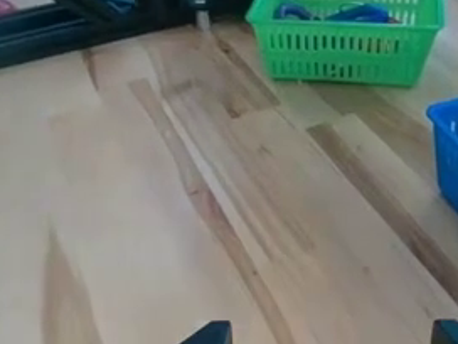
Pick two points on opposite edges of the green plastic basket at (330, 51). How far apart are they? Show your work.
Actual size ≈ 14.5 cm
Edge pixels: (251, 23), (440, 28)
Size in the image = √((440 - 251)² + (28 - 23)²) = 189 px
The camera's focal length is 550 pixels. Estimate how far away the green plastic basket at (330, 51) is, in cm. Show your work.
Distance from the camera = focal length · actual size / size in the image = 550 · 14.5 / 189 = 42.2 cm
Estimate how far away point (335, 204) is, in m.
0.358
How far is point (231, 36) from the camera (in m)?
0.528
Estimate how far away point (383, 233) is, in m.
0.338
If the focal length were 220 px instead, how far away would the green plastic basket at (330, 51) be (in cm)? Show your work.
Distance from the camera = focal length · actual size / size in the image = 220 · 14.5 / 189 = 16.9 cm
